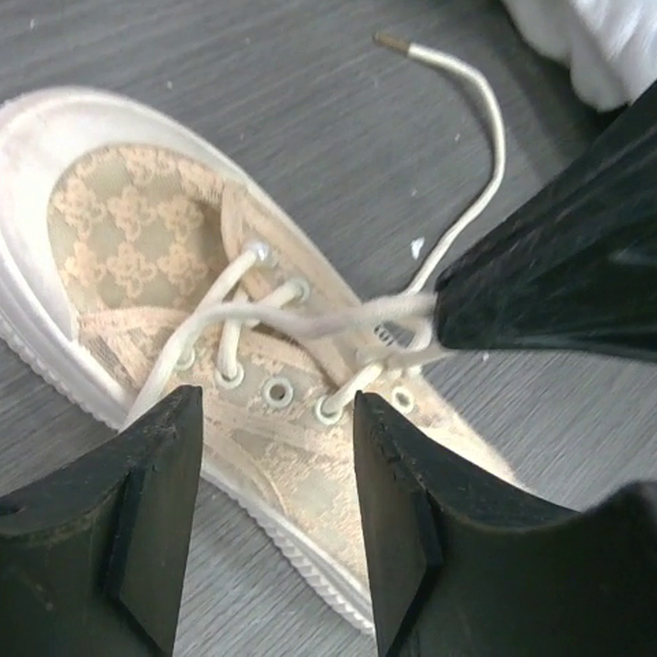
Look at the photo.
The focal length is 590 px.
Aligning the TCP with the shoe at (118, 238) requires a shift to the left.
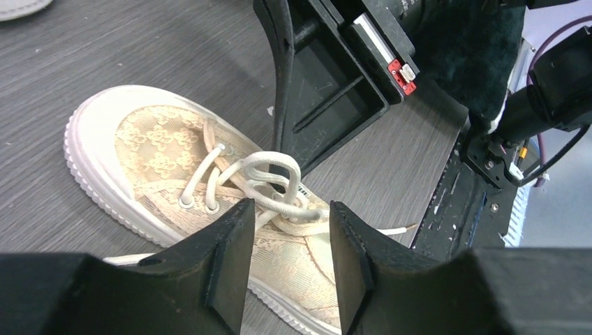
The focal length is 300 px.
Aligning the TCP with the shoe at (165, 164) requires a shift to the left.
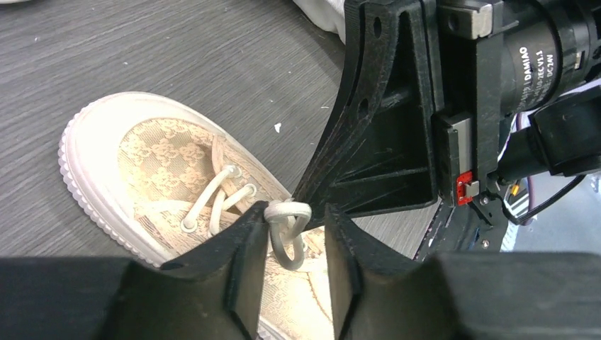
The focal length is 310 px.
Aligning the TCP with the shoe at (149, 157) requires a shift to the left.
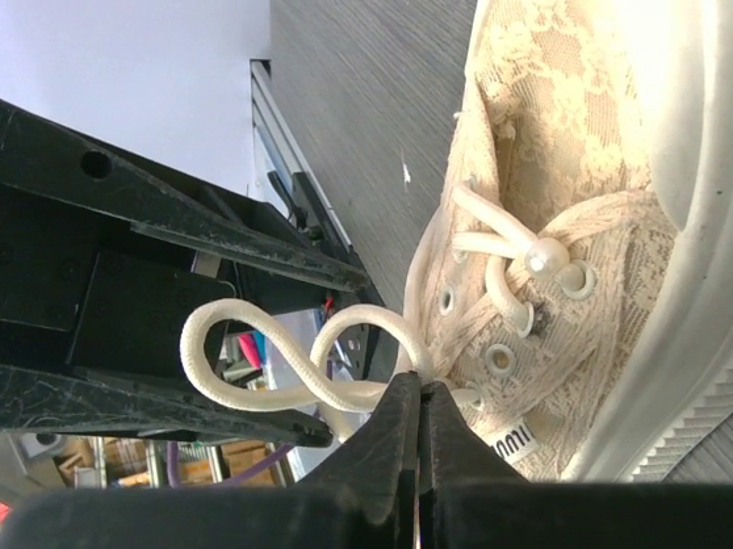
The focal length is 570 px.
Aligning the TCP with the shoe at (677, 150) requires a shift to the right.
